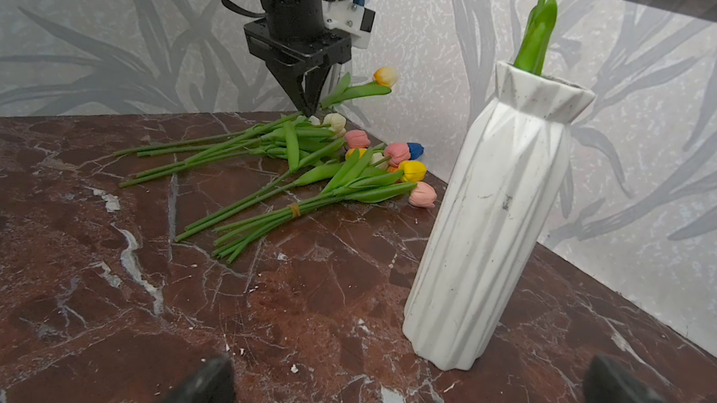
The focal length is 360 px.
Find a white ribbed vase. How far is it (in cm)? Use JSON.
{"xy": [511, 161], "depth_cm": 24.5}
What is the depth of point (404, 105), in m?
0.769
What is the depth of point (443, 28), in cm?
68.7
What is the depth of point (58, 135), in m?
0.452
